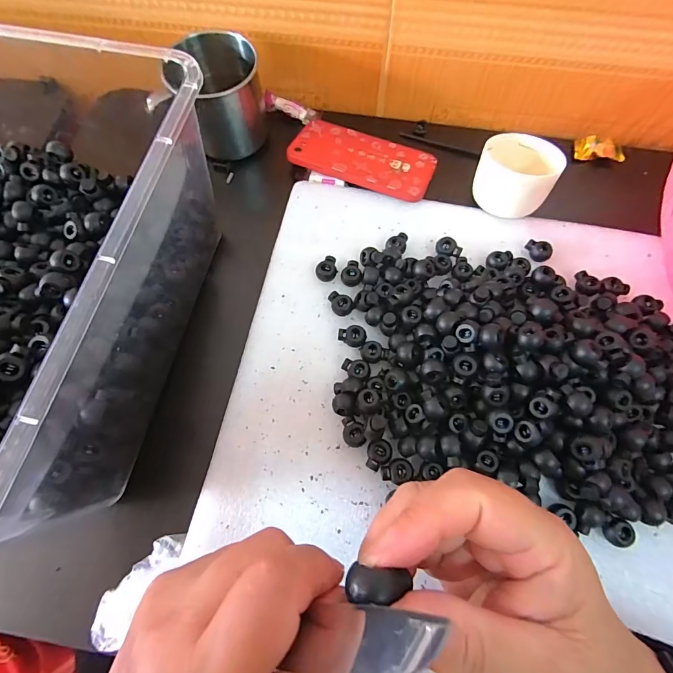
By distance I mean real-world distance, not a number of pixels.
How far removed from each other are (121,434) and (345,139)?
333 millimetres

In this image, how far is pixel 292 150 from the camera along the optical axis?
36.9cm

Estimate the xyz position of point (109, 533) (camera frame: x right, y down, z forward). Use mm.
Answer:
(-162, 140, 271)

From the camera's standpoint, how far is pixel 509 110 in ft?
1.292

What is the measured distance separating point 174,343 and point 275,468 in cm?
12.8

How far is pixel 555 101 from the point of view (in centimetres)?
37.8

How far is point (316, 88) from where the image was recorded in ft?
1.314

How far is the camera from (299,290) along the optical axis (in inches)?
12.94

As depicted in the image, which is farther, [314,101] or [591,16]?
[314,101]

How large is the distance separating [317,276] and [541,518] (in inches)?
9.56

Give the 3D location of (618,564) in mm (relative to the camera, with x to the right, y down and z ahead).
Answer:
(189, 152, 255)

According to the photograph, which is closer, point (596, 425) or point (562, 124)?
point (596, 425)

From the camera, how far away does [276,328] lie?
0.316 m

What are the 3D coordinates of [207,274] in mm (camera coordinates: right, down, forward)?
(-116, -55, 343)

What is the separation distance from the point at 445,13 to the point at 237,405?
370 mm

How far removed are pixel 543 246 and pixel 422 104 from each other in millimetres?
198

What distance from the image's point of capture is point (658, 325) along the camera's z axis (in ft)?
0.987

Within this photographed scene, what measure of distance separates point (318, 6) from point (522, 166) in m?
0.230

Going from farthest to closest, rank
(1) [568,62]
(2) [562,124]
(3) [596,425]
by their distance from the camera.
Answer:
(2) [562,124]
(1) [568,62]
(3) [596,425]

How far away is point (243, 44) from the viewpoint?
33.6cm

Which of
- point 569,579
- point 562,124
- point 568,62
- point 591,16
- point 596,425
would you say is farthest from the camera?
point 562,124

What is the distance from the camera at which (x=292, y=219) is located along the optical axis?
35.3 cm

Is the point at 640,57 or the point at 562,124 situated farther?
the point at 562,124
